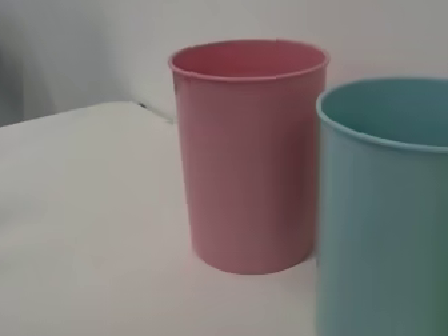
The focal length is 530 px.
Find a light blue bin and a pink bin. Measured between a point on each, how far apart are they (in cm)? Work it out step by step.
Light blue bin: at (415, 204), depth ≈ 34.8 cm
Pink bin: at (247, 131), depth ≈ 49.7 cm
Gap across the image ≈ 13.3 cm
Depth gap = 49.7 - 34.8 = 14.9 cm
Total distance = √(gap across the image² + depth gap²) = √(13.3² + 14.9²) = 20.0 cm
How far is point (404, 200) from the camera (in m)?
0.349
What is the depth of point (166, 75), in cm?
96.0
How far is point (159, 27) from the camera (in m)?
0.916
